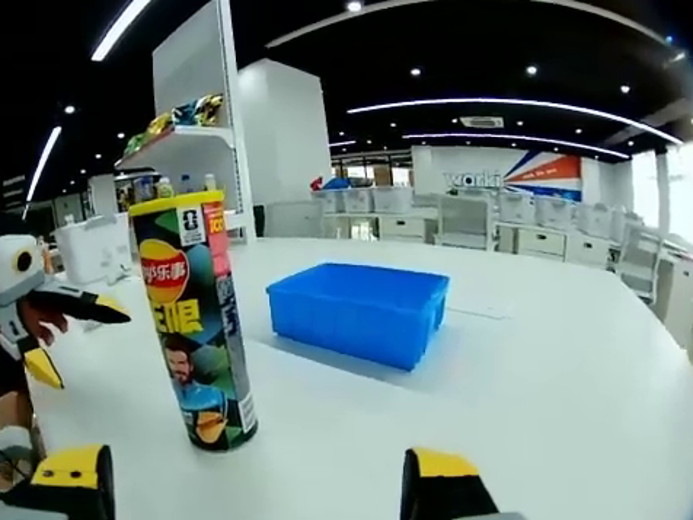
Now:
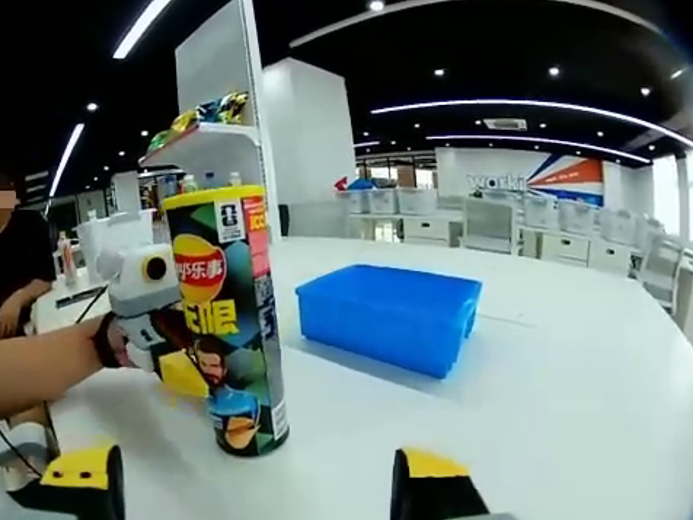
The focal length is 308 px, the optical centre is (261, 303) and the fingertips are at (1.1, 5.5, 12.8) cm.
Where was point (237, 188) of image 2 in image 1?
[204, 192]
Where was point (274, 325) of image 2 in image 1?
[236, 322]
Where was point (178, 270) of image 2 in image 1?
[144, 273]
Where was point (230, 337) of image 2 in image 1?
[195, 334]
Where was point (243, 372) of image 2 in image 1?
[209, 367]
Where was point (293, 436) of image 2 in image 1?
[262, 429]
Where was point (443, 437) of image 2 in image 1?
[415, 428]
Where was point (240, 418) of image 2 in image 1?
[209, 413]
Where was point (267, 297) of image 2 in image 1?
[228, 296]
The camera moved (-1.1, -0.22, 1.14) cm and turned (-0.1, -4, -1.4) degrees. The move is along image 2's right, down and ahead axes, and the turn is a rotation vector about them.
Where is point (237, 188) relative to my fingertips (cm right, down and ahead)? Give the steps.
In image 1: (204, 192)
Lens distortion: too large to triangulate
Estimated depth: about 16.9 cm
Right of the camera: about -1.4 cm
Down from the camera: about -6.6 cm
From the fingertips = (right, down, depth) - fingertips = (-1.4, -6.6, 16.9) - (1.1, 5.5, 12.8) = (-2.5, -12.1, 4.1) cm
Between the fingers? no
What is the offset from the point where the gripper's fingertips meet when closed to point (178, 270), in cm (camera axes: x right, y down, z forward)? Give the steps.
In image 1: (144, 273)
Lens distortion: small
With the camera's turn undone = (144, 273) rotated by (0.1, 4, 1.4) degrees = (169, 271)
Parallax in x = 169 - 178 = -9 px, too small to triangulate
Estimated depth: about 19.2 cm
Right of the camera = (x - centre x) * depth / focal length = (178 - 261) * 19.2 / 308 = -5.2 cm
Down from the camera = (y - centre y) * depth / focal length = (270 - 303) * 19.2 / 308 = -2.1 cm
From the fingertips = (right, down, depth) - fingertips = (-5.2, -2.1, 19.2) - (1.1, 5.5, 12.8) = (-6.3, -7.6, 6.4) cm
Between the fingers? no
